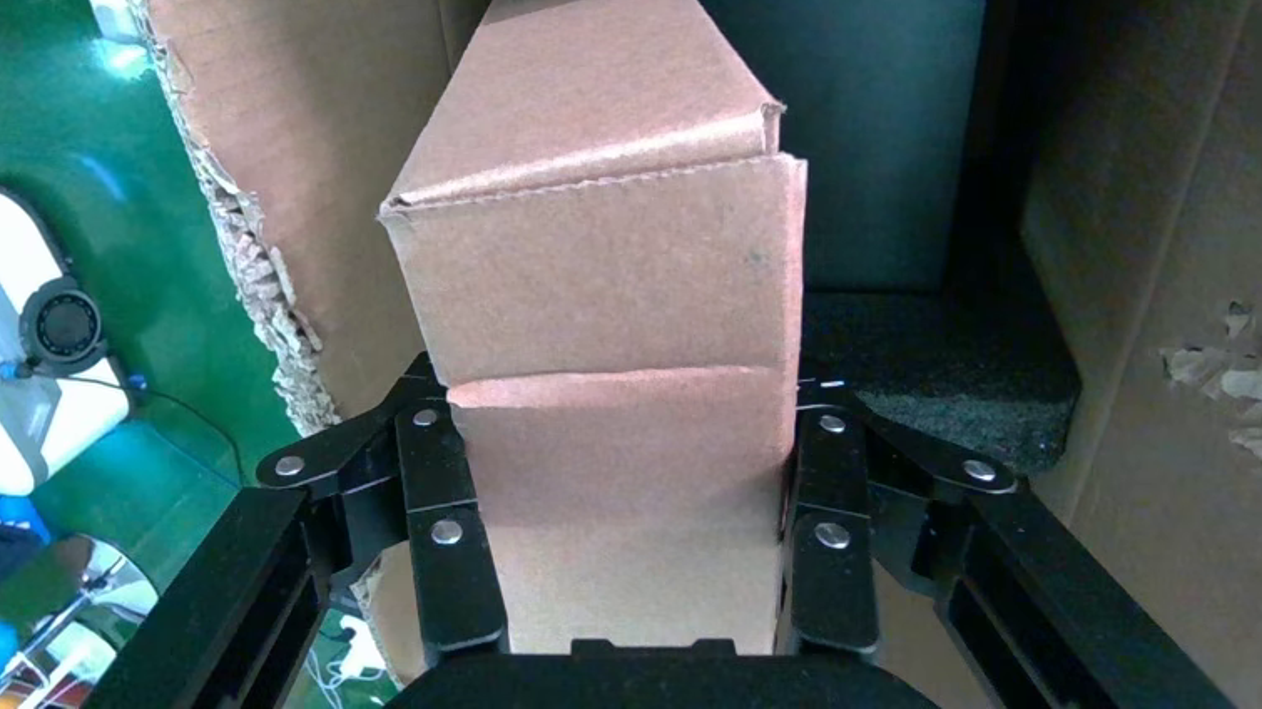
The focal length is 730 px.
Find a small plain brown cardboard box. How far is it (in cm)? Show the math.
Pixel: (594, 206)
Endpoints: (410, 290), (799, 290)
Apparent size = 799 - 410 = 389 px
Real size: about 6.0 cm
Depth = focal length * real size / apparent size = 730 * 6.0 / 389 = 11.3 cm
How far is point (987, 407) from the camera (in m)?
0.33
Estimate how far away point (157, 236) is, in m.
1.53
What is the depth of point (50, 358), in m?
1.54
